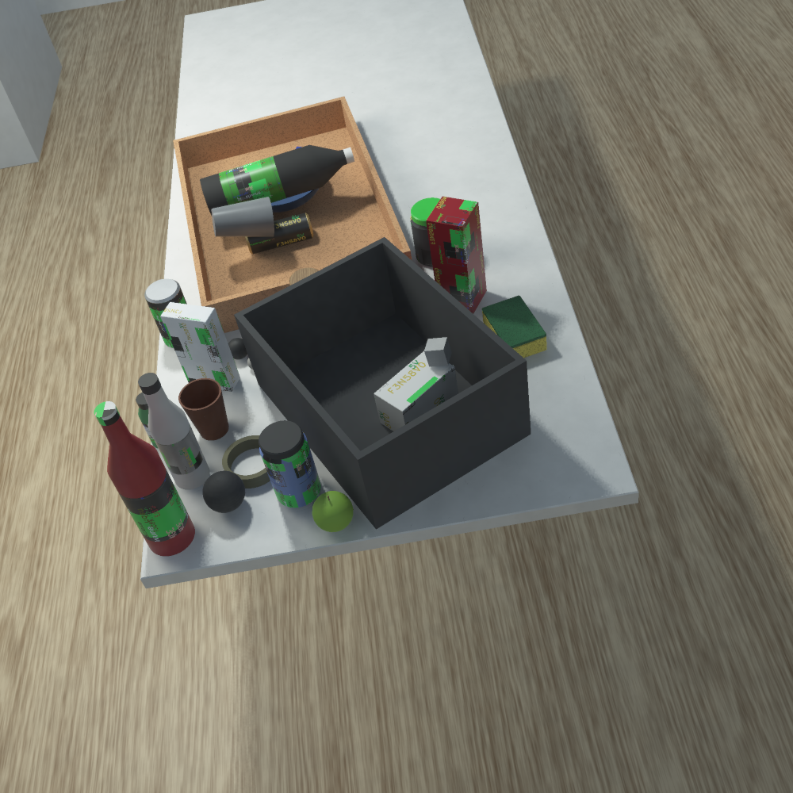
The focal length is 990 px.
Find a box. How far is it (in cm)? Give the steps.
Position in the image: (415, 392)
Endpoints: (377, 409), (452, 365)
Apparent span = sqrt((452 - 377)^2 + (409 - 365)^2) = 87 px
Physical span ≈ 14.3 cm
Depth = focal length * physical span / apparent span = 990 * 14.3 / 87 = 162.7 cm
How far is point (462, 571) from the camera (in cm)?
225.7
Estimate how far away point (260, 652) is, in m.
2.188
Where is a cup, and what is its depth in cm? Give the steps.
Position in the image: (244, 219)
Endpoints: (212, 223), (272, 216)
Apparent span = sqrt((272 - 212)^2 + (223 - 216)^2) = 60 px
Physical span ≈ 11.5 cm
Depth = focal length * physical span / apparent span = 990 * 11.5 / 60 = 189.8 cm
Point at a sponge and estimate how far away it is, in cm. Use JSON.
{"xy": [515, 326], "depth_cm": 172.4}
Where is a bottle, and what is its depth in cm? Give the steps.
Position in the image: (174, 435)
Endpoints: (154, 438), (188, 422)
Apparent span = sqrt((188 - 154)^2 + (438 - 422)^2) = 38 px
Physical span ≈ 5.7 cm
Depth = focal length * physical span / apparent span = 990 * 5.7 / 38 = 148.5 cm
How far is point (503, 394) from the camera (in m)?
1.501
